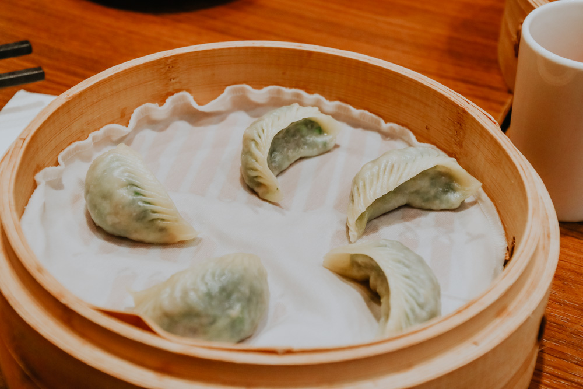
Q: Where along the depth axis is the pleated dumpling wrapper located at (210,299), counting from the camera?
A: Around 34.1 cm.
